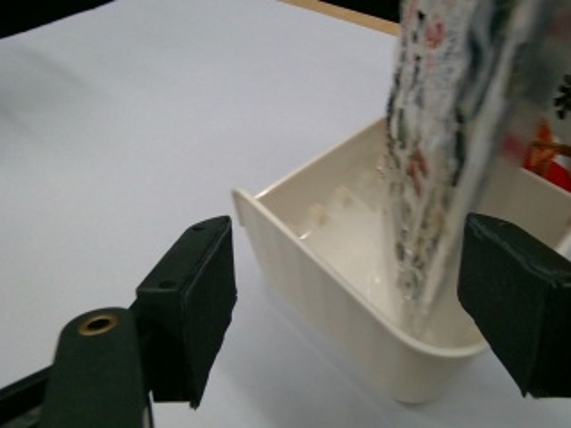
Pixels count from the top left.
depth of pixel (341, 31)
(A) 39 in
(B) 19 in
(C) 9 in
B
Which lies at the greater depth: pixel (147, 93) or pixel (375, 123)?
(A) pixel (147, 93)
(B) pixel (375, 123)
A
Can you tell how far pixel (543, 164) is from the camera?
(A) 8 in
(B) 5 in
A
What distance separates pixel (341, 31) from pixel (347, 143)?
(A) 7 in
(B) 20 in
(C) 4 in
(D) 12 in
D
Please verify whether the lens is less than 6 in from pixel (75, 184).
(A) Yes
(B) No
B
I'd like the distance from the camera to pixel (347, 143).
(A) 10 in
(B) 6 in
A
